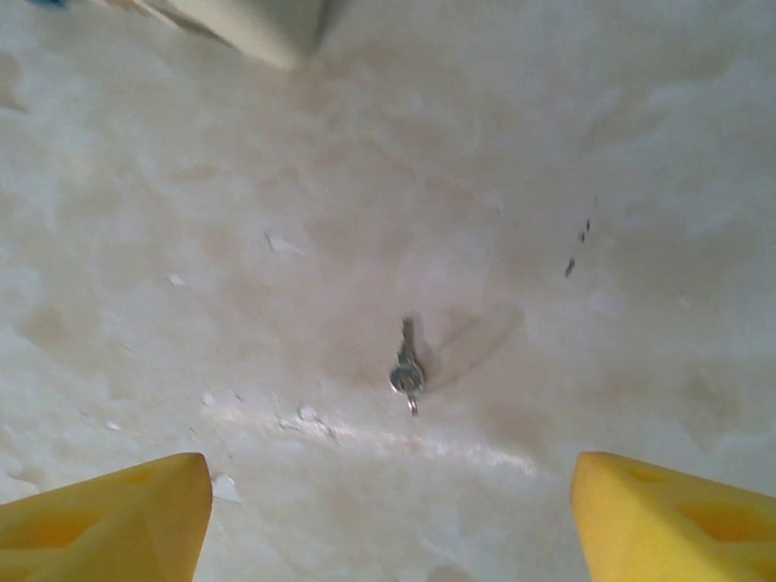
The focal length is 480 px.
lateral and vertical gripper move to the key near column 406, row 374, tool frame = right: 0.7 centimeters, then down: 3.9 centimeters
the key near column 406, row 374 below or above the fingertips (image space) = above
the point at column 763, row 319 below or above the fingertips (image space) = above
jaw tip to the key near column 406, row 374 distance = 9.9 centimeters
